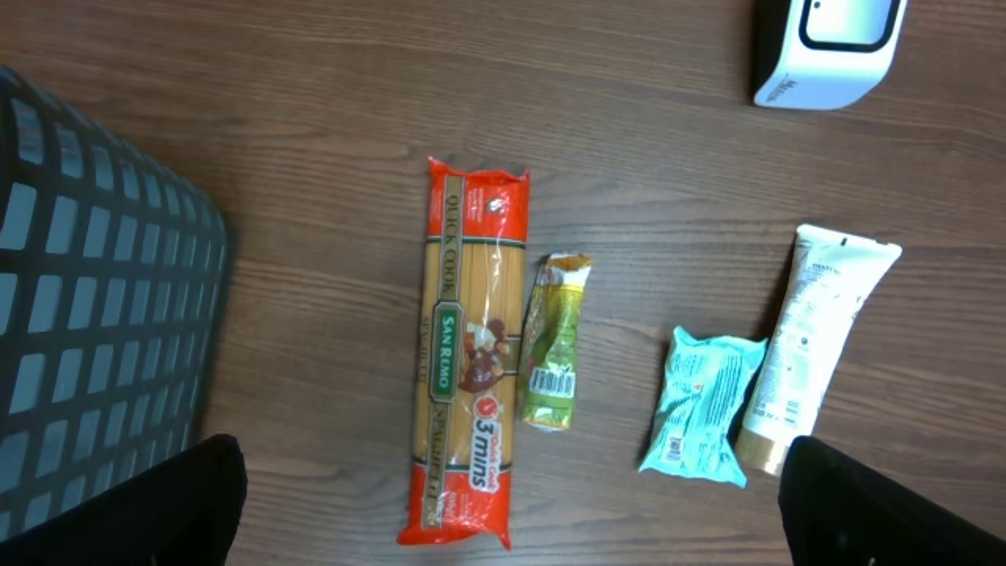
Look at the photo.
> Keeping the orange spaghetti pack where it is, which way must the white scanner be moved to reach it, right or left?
Left.
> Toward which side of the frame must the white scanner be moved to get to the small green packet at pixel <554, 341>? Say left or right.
Left.
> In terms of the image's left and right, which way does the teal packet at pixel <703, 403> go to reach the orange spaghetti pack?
Left.
